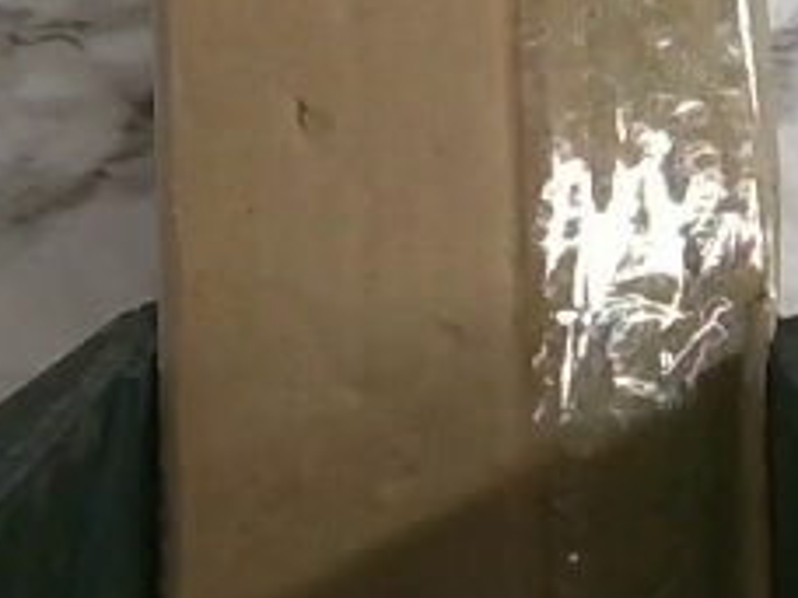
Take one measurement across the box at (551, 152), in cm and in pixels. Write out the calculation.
Real span ~ 6.1 cm
Endpoints: (163, 164), (765, 146)
Apparent span = sqrt((765 - 163)**2 + (164 - 146)**2) = 602 px
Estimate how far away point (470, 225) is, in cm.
13.4
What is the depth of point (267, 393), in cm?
12.8
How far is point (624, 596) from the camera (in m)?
0.131
